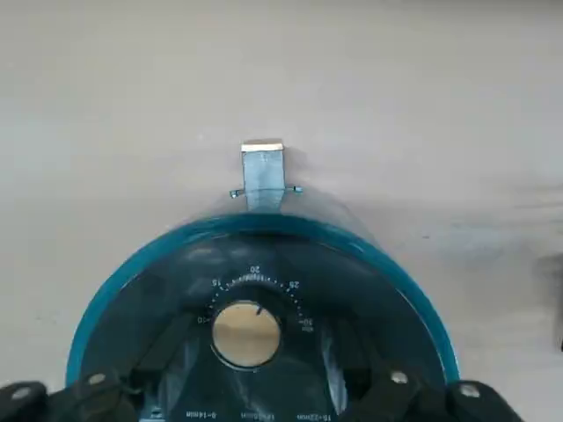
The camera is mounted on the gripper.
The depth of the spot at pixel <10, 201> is 17.2 inches.
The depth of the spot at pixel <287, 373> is 6.8 inches.
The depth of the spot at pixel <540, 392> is 17.4 inches.
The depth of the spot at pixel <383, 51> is 15.8 inches.
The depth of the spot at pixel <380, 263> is 6.5 inches.
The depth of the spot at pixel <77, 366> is 7.0 inches.
